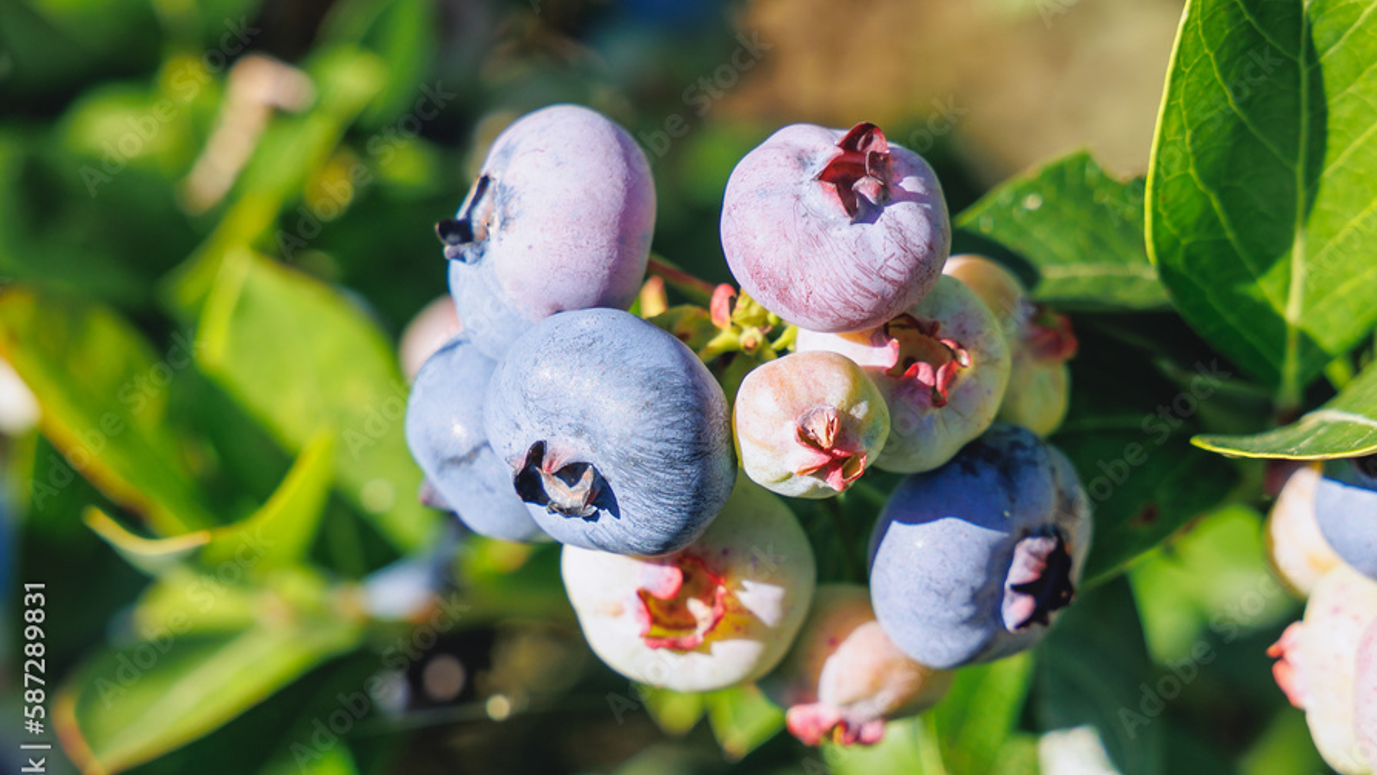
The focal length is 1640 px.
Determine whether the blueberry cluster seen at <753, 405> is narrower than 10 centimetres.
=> yes
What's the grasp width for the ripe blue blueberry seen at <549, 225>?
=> 1.5 centimetres
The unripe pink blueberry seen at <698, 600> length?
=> 1.5 centimetres
